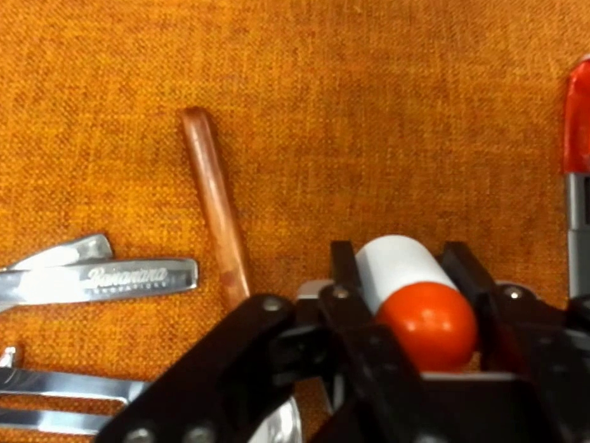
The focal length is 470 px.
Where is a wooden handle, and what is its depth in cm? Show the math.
Location: (198, 131)
Endpoints: (202, 210), (232, 202)
Span in pixels = √((232 − 202)² + (210 − 202)²) = 31 px
Real span ≈ 1.2 cm
Distance from the camera = focal length × real span ÷ span in pixels = 470 × 1.2 ÷ 31 = 18.2 cm
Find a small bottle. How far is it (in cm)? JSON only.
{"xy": [415, 301], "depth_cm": 12.7}
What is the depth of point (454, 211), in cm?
19.1
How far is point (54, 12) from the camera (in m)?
0.190
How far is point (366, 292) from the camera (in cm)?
14.3
